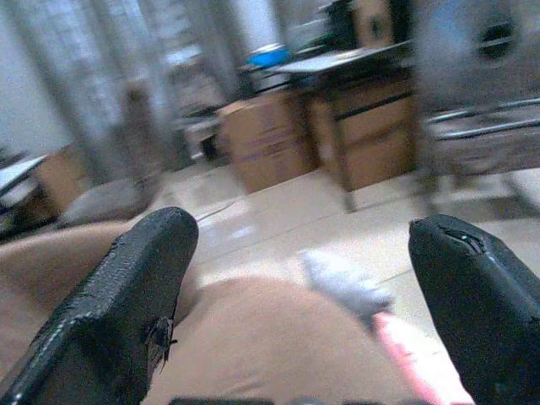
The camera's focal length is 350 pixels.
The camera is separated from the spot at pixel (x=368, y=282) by 74.1 cm.
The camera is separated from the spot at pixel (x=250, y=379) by 56.9 cm.
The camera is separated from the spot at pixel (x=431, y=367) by 56.1 cm.
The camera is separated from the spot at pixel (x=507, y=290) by 6.5 cm.
